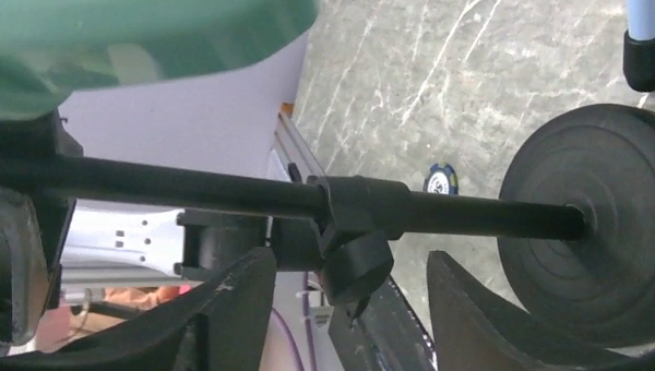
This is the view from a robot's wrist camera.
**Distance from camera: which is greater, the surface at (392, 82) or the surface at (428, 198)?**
the surface at (392, 82)

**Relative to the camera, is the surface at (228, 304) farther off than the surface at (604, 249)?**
no

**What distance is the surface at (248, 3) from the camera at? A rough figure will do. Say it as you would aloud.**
forty-nine millimetres

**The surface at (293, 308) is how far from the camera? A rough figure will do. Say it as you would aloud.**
six hundred eighteen millimetres

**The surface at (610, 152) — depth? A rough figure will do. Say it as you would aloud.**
two hundred millimetres

